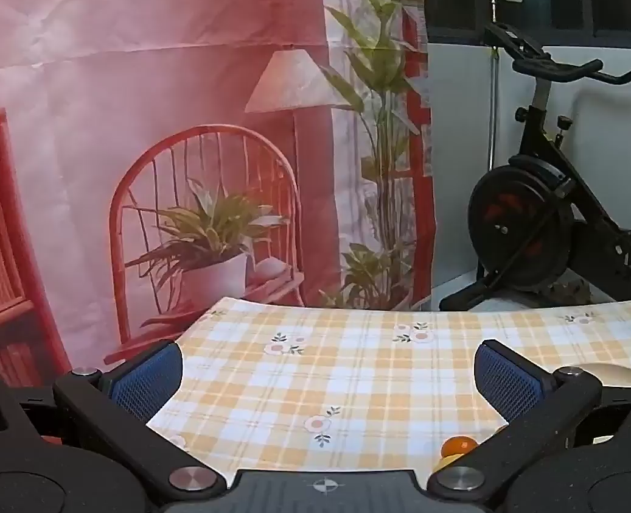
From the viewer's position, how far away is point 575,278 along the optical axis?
1530mm

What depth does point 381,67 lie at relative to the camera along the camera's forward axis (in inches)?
39.84

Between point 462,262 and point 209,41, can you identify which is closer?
point 209,41

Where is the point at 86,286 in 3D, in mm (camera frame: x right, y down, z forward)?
(-365, 50, 659)

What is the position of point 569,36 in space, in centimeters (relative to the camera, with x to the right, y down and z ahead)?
(100.9, -86.5, 144.4)

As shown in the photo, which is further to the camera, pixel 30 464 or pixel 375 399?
pixel 375 399

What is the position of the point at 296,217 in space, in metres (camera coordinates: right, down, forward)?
(-0.039, -0.081, 0.940)

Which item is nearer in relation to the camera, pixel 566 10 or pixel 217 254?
pixel 217 254

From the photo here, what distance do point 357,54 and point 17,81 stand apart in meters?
0.711

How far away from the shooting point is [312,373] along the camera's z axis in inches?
23.18

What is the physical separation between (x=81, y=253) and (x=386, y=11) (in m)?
0.862

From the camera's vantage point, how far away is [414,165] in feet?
3.842

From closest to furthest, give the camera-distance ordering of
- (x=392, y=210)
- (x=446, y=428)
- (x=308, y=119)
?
(x=446, y=428), (x=308, y=119), (x=392, y=210)

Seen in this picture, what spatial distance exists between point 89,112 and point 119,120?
52 mm

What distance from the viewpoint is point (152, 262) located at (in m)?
0.735

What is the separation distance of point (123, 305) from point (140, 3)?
494 mm

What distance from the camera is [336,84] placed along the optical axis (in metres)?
0.927

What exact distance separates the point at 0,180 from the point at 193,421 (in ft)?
1.386

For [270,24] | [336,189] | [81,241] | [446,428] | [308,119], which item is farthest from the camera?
[336,189]

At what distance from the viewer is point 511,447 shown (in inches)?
2.60

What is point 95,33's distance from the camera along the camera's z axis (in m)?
0.567

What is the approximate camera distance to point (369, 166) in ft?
3.473

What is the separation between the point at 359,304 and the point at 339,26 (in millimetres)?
669
